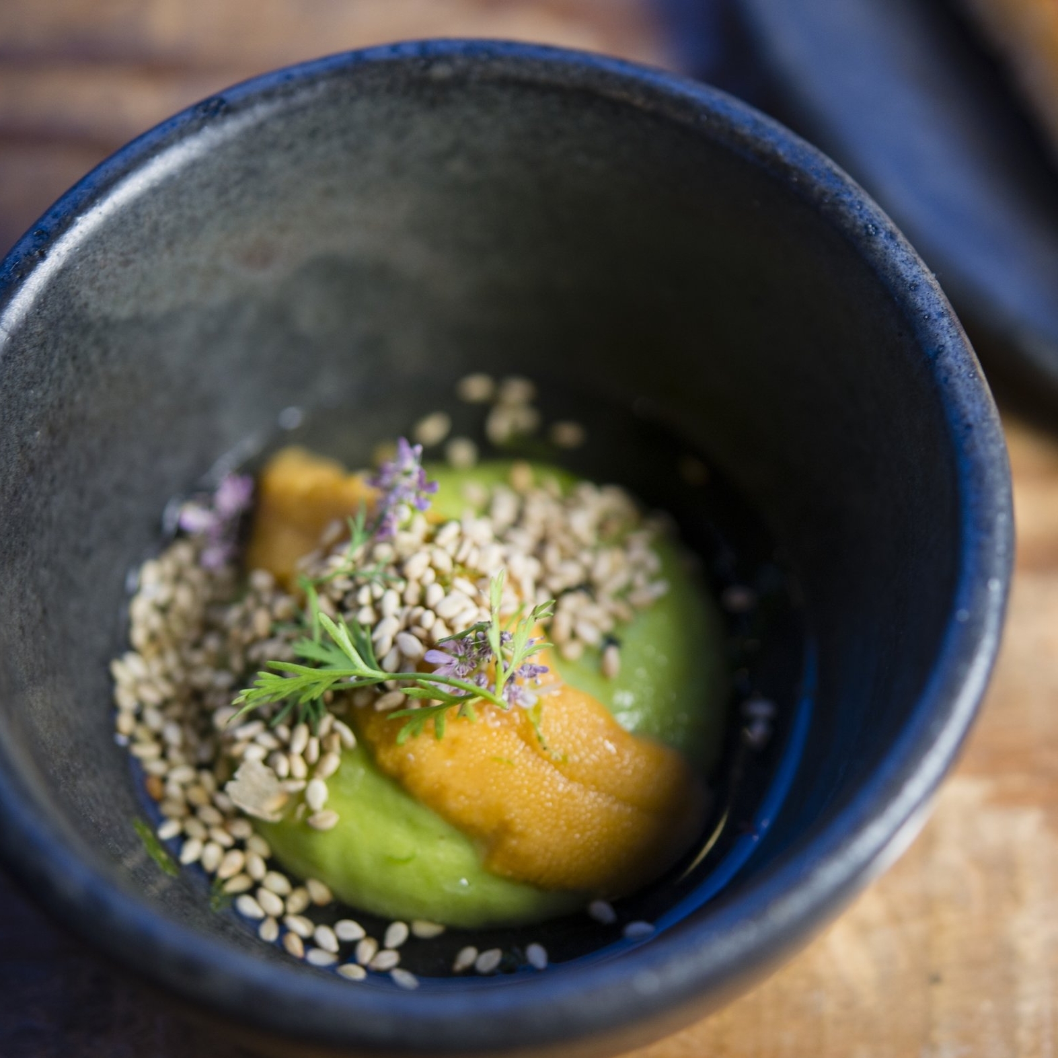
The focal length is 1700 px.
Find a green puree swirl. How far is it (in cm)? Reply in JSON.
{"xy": [433, 849], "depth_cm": 16.3}
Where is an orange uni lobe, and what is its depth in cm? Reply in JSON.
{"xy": [552, 790], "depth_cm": 16.1}
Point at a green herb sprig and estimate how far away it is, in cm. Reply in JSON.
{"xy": [423, 686], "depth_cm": 15.8}
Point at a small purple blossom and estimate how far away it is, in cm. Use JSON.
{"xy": [478, 661], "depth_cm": 15.8}
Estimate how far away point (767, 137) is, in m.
0.161
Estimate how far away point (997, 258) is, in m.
0.202
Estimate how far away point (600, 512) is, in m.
0.186
